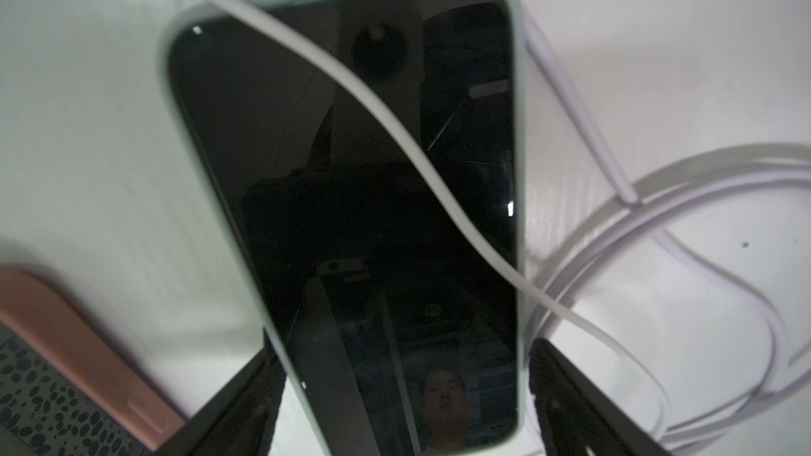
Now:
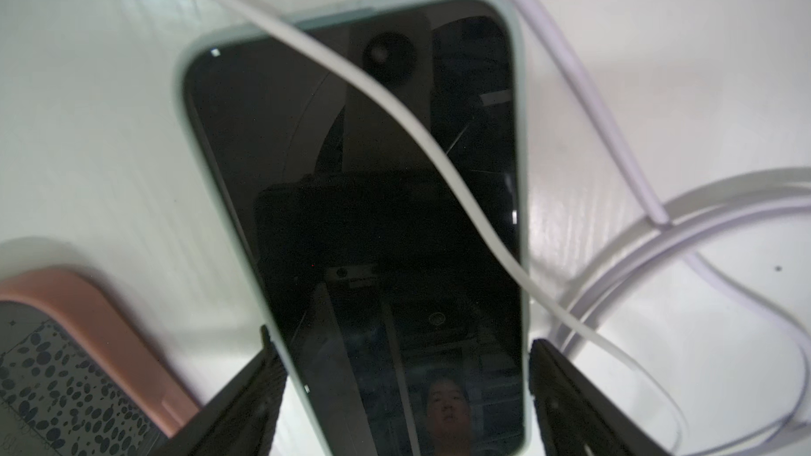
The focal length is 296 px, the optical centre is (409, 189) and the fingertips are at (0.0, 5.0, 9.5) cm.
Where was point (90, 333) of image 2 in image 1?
[48, 338]
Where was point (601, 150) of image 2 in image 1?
[572, 133]
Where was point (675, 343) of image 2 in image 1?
[650, 320]
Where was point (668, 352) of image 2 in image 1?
[644, 328]
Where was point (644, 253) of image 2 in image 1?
[615, 232]
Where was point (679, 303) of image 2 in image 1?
[650, 280]
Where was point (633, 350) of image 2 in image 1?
[610, 328]
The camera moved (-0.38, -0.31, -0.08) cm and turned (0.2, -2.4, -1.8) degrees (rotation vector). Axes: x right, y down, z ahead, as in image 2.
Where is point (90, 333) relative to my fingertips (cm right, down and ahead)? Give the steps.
Match in image 1: (48, 338)
Lens distortion: small, but non-square pixels can throw off triangulation
Estimated depth ≈ 8.0 cm
Right of the camera ≈ -8.7 cm
Down from the camera ≈ 3.7 cm
Offset = (right, down, depth) - fingertips = (-8.7, 3.7, 8.0) - (0.0, 5.0, 9.5) = (-8.7, -1.3, -1.5) cm
Between the fingers? no
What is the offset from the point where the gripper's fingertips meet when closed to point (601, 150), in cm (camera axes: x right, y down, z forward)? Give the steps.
Match in image 1: (572, 133)
Lens distortion: small, but non-square pixels can throw off triangulation
Estimated depth ≈ 7.7 cm
Right of the camera = (x - centre x) × depth / focal length = (601 - 409) × 7.7 / 296 = 5.0 cm
Down from the camera = (y - centre y) × depth / focal length = (150 - 189) × 7.7 / 296 = -1.0 cm
Offset = (right, down, depth) - fingertips = (5.0, -1.0, 7.7) - (0.0, 5.0, 9.5) = (5.0, -6.0, -1.8) cm
Between the fingers? no
